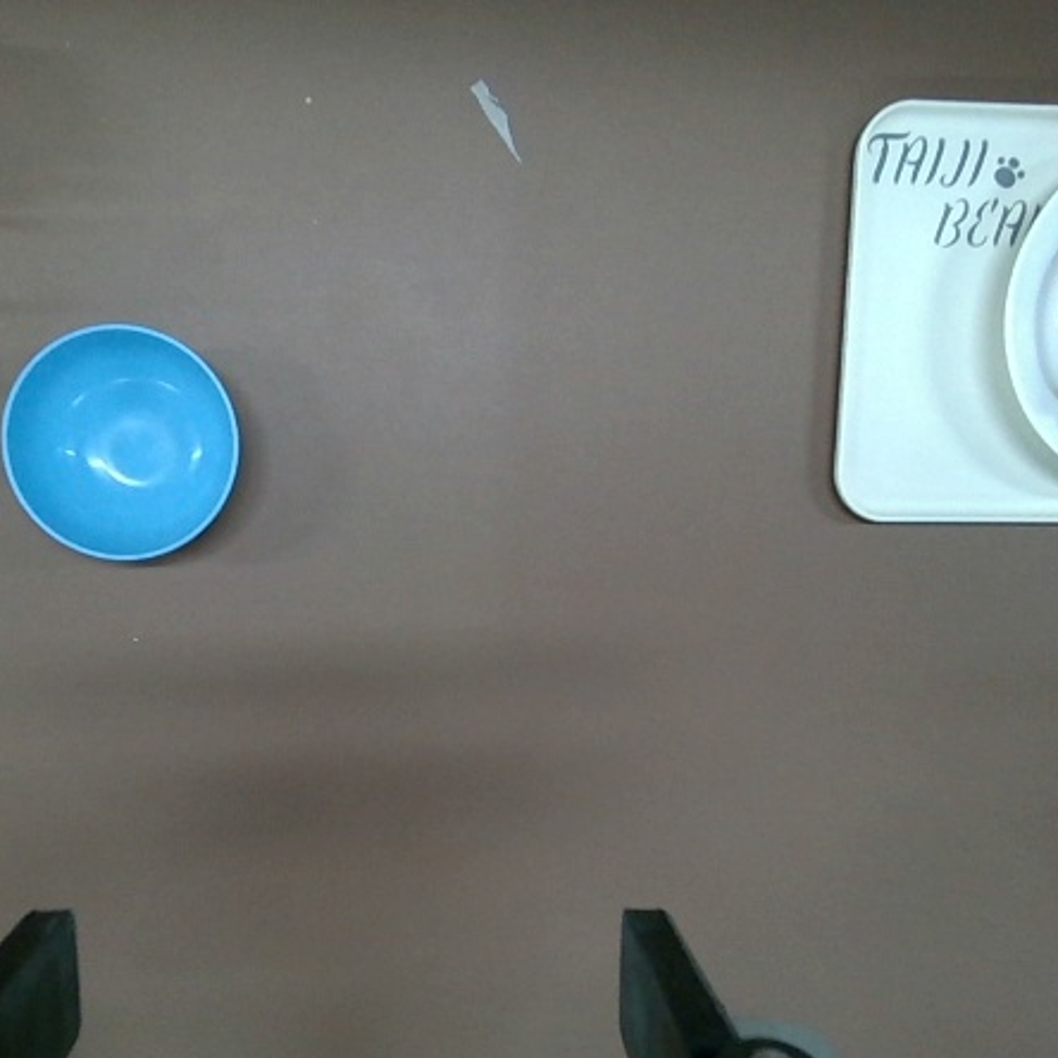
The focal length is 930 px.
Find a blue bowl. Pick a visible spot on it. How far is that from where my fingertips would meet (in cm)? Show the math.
Where the fingertips would meet: pixel (352, 931), depth ≈ 16.4 cm
Blue bowl: pixel (120, 430), depth ≈ 56.7 cm
Forward = object depth − fingertip depth = 56.7 − 16.4 = 40.3 cm
Right of the fingertips ≈ -16.8 cm
Down from the fingertips ≈ -15.6 cm
Total distance = √(forward² + right² + down²) = √(40.3² + (-16.8)² + (-15.6)²) = 46.4 cm
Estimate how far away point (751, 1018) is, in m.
0.66
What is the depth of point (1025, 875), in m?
0.65
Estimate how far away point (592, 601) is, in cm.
61.0
